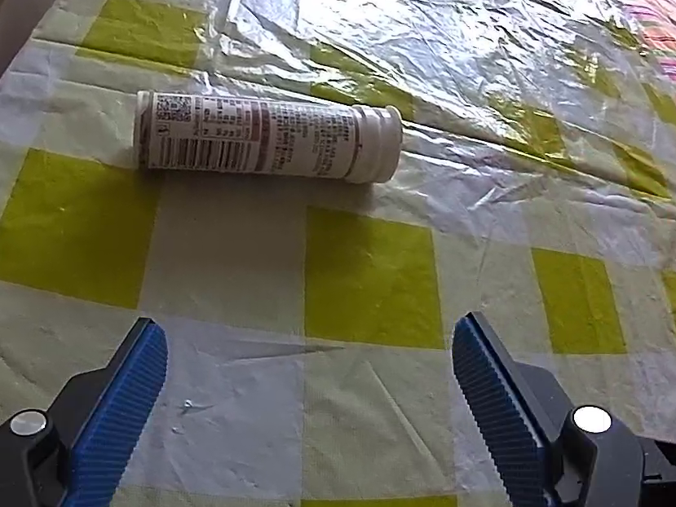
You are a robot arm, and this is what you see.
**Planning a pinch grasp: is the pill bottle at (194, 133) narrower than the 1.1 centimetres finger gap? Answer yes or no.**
no

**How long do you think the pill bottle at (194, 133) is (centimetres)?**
10 centimetres

